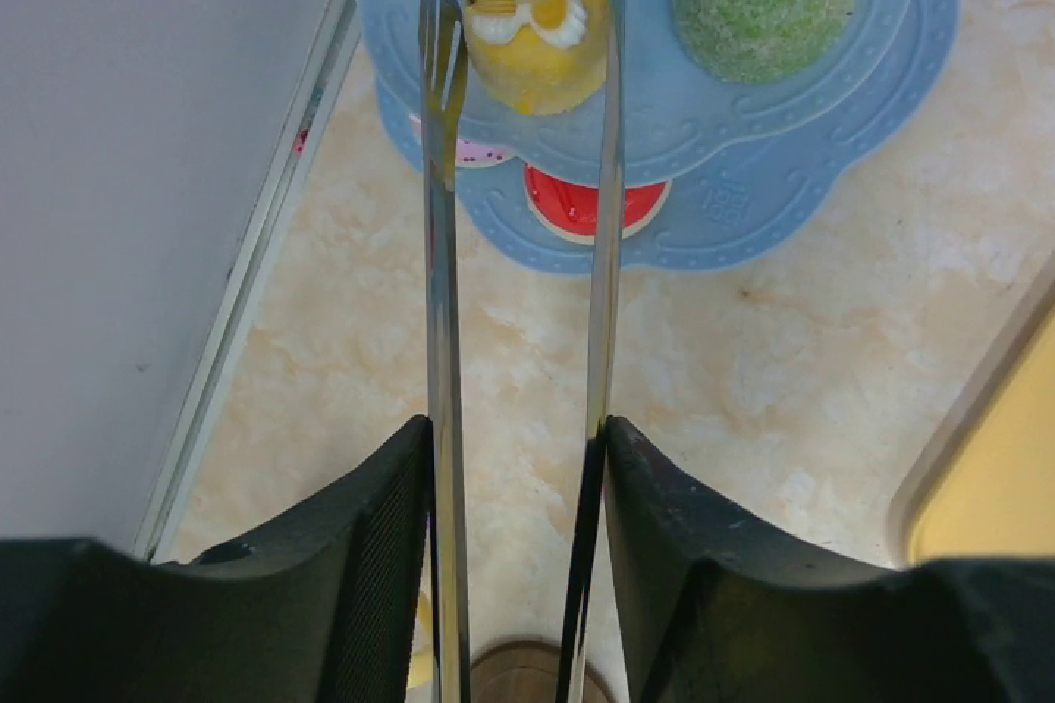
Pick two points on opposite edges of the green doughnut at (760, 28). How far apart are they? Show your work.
True size ≈ 4.5 cm
Edges: (681, 41), (835, 41)
Apparent size = 835 - 681 = 154 px
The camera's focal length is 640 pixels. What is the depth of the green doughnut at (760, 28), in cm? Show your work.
Depth = focal length · true size / apparent size = 640 · 4.5 / 154 = 18.7 cm
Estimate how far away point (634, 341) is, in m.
0.313
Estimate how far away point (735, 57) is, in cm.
19.4
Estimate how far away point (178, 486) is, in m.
0.422
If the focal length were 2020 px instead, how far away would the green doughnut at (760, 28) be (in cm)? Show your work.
Depth = focal length · true size / apparent size = 2020 · 4.5 / 154 = 59.0 cm
